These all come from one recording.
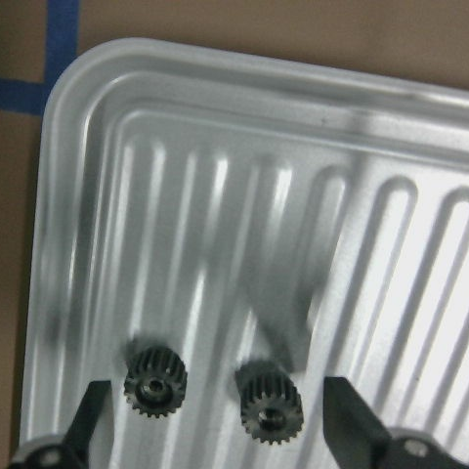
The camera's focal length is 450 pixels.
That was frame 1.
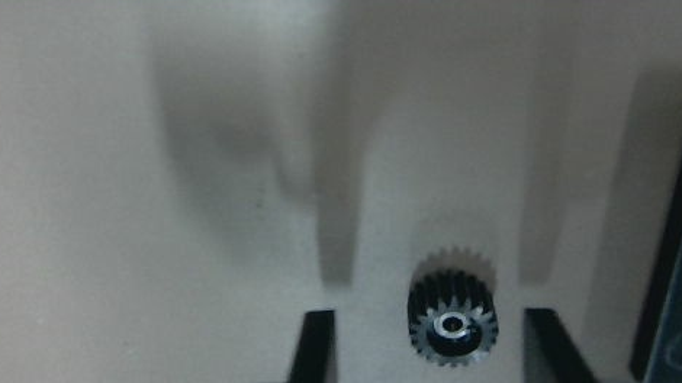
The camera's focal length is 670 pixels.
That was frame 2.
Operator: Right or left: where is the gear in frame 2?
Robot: Right.
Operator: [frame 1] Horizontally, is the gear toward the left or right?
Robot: Left.
